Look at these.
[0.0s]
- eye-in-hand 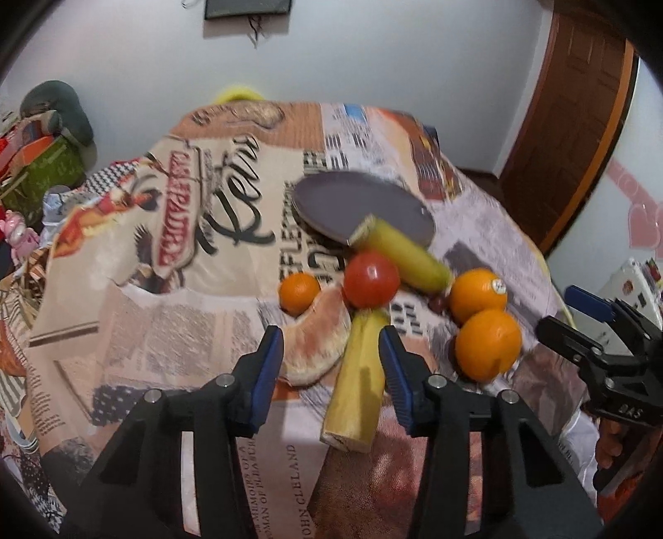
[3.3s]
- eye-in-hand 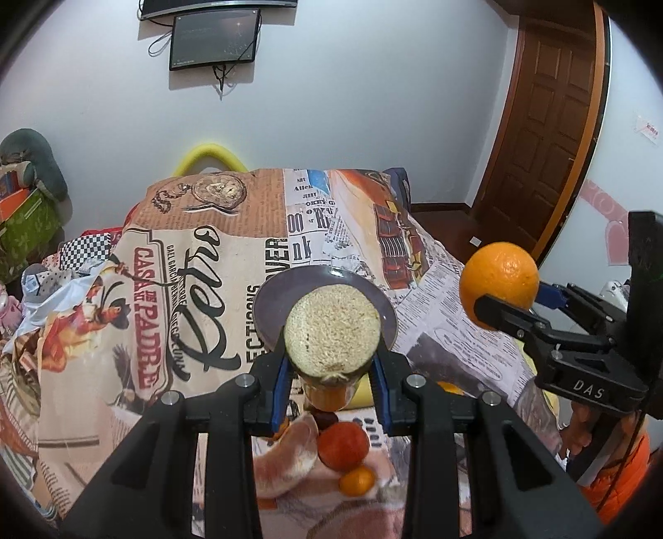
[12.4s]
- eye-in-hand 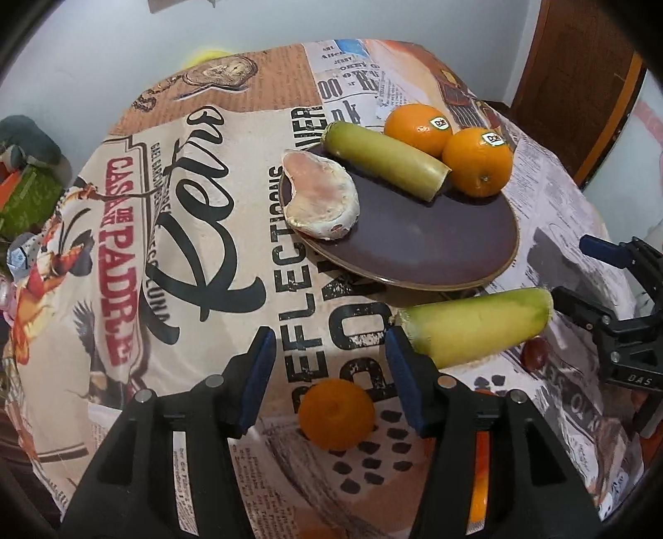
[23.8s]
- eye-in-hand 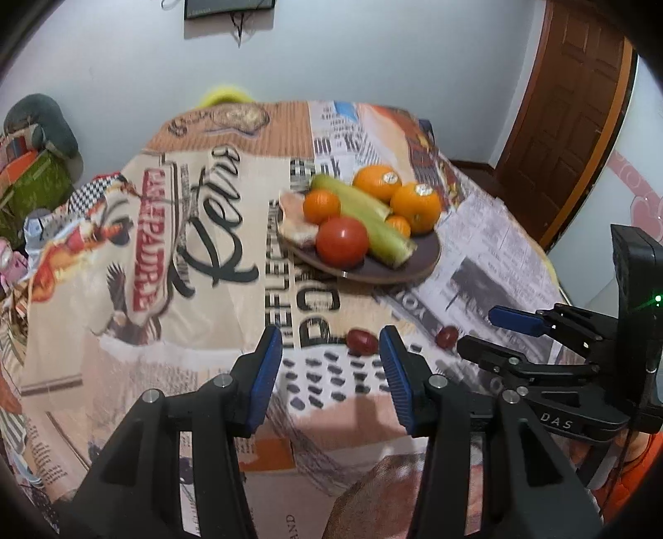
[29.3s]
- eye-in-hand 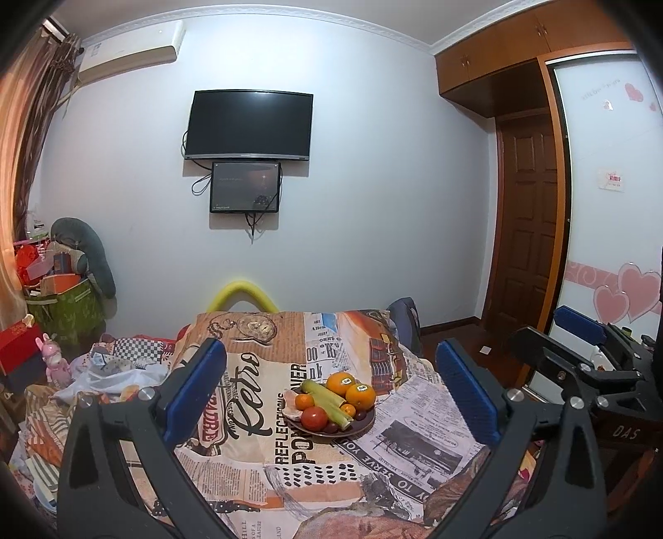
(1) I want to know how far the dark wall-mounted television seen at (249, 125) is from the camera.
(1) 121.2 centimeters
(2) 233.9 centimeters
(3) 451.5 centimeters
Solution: (1) 121.2 centimeters
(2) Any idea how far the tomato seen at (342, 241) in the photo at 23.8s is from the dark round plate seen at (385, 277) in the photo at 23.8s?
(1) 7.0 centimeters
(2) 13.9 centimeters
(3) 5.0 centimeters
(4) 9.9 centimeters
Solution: (3) 5.0 centimeters
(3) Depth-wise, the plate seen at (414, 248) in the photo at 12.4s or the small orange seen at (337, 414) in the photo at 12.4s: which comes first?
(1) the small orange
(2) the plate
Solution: (1) the small orange
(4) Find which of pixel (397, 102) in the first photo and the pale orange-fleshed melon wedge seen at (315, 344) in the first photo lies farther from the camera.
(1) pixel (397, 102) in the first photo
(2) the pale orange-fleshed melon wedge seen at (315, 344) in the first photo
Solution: (1) pixel (397, 102) in the first photo
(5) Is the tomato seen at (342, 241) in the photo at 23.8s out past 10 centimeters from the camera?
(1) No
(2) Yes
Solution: (2) Yes
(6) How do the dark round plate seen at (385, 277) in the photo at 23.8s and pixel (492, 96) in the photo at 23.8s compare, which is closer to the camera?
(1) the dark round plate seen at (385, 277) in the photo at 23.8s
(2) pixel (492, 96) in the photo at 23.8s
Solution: (1) the dark round plate seen at (385, 277) in the photo at 23.8s
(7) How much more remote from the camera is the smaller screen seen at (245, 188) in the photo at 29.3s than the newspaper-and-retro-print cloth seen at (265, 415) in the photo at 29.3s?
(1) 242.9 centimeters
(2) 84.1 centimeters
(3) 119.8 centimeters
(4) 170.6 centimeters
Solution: (2) 84.1 centimeters
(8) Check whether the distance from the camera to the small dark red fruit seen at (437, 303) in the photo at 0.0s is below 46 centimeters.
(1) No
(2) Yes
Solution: (2) Yes
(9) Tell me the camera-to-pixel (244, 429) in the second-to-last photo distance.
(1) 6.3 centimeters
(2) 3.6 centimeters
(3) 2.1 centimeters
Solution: (1) 6.3 centimeters
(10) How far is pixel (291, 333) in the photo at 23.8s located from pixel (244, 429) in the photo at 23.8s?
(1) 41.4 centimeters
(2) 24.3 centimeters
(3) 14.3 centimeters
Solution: (3) 14.3 centimeters
